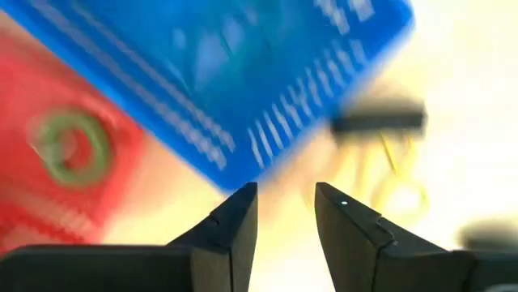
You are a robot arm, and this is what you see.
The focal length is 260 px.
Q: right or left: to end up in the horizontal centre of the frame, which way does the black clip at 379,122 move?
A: Left
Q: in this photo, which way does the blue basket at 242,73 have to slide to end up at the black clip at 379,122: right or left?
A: Right
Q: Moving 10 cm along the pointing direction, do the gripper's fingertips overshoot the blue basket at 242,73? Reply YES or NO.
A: YES
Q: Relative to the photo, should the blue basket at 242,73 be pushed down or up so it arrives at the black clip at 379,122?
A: Down
